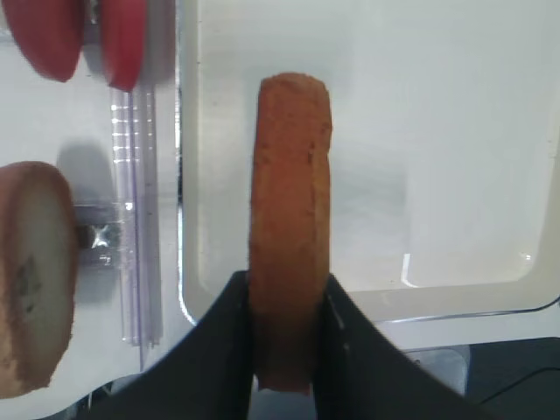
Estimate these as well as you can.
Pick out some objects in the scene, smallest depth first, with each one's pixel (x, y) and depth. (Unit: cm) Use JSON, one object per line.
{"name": "bread slice", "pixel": [289, 245], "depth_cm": 8.9}
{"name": "bread slice", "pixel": [38, 251], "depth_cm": 17.1}
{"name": "white plastic tray", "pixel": [81, 126], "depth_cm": 22.5}
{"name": "clear plastic container", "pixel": [101, 137], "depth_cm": 22.8}
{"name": "white plastic tray", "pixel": [445, 183], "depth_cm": 27.1}

